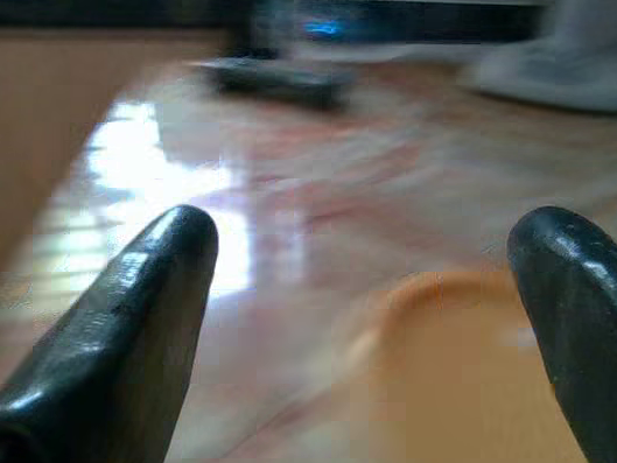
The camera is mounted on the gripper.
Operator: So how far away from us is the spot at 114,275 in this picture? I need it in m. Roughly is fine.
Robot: 0.07m
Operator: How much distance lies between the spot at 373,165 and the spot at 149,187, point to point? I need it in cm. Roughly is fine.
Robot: 22cm
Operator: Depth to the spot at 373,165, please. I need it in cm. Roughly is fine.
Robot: 48cm
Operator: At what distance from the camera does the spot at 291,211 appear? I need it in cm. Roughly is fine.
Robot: 39cm
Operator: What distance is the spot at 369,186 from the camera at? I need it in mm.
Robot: 437mm
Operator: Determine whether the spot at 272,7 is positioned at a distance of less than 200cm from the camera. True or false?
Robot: True
